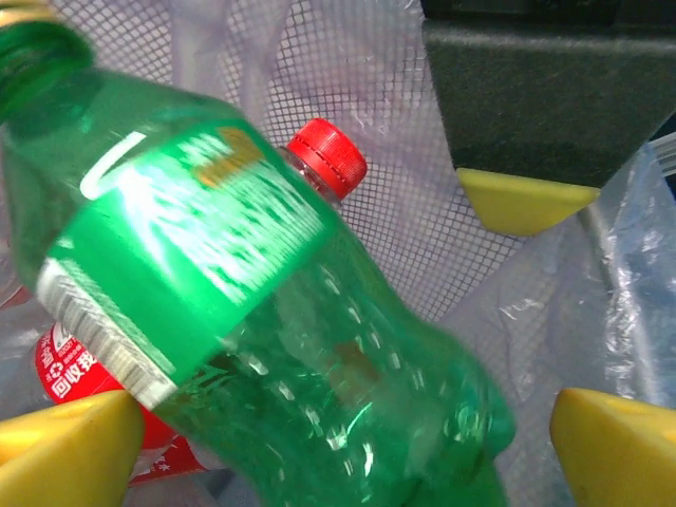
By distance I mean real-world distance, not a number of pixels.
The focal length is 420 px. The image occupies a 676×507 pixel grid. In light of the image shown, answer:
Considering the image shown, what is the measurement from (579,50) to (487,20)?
0.02 m

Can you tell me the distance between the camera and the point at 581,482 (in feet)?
0.27

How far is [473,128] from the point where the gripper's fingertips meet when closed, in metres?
0.07

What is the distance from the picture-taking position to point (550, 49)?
86 mm

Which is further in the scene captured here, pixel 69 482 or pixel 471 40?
pixel 471 40

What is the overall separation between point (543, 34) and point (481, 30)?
0.042ft

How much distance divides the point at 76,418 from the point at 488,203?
4.28 inches

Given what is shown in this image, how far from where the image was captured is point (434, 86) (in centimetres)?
10.3

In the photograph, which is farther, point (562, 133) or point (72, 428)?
point (562, 133)

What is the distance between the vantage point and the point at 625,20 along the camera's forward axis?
8.2cm

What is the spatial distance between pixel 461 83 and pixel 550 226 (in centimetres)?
5.0

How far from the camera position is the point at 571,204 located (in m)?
0.10

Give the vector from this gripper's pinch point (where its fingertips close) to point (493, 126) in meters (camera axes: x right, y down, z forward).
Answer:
(0.036, -0.066, 0.007)

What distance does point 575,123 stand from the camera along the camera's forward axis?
0.09m

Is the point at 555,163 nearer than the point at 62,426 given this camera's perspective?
No

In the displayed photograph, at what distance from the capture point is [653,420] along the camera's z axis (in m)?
0.07

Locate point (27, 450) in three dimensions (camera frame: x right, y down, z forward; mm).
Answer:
(-49, 30, 65)

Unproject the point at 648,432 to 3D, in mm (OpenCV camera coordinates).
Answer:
(52, 29, 68)

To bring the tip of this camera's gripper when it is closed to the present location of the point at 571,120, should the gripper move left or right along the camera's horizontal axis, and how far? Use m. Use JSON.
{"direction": "right", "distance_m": 0.051}

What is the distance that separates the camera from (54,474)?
2.60 inches

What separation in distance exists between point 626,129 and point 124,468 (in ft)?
0.43

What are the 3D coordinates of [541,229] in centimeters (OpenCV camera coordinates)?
(5.9, -0.8, 12.0)

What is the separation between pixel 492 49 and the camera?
9.0 cm
